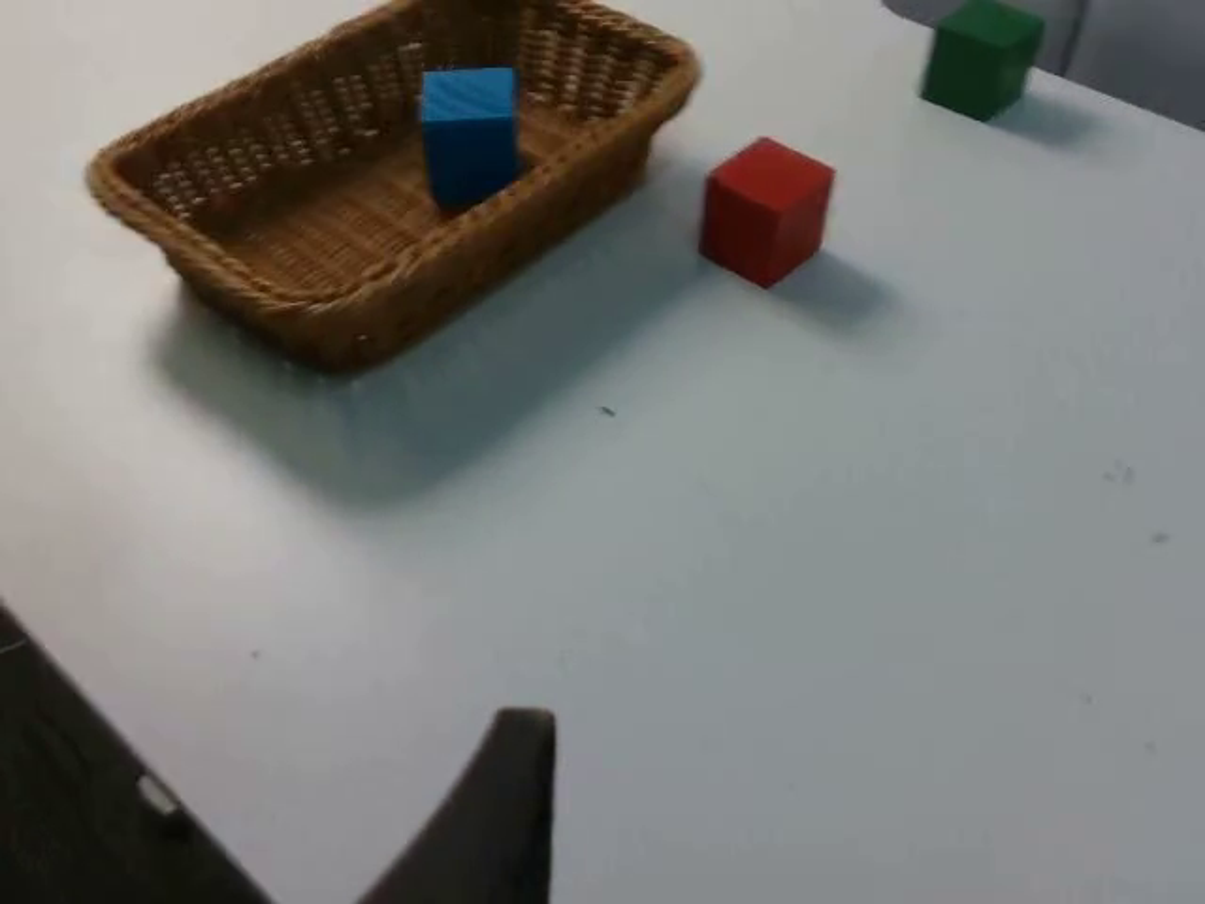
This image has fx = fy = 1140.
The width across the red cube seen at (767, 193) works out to 7.0 centimetres.
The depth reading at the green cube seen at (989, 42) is 68.3 centimetres.
